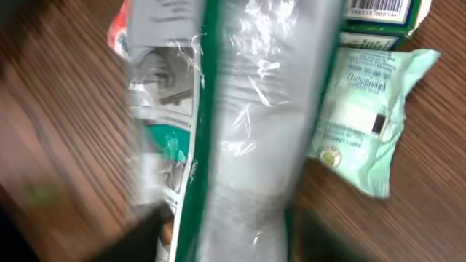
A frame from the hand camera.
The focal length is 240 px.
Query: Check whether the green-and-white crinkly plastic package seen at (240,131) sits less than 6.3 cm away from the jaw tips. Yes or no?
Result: yes
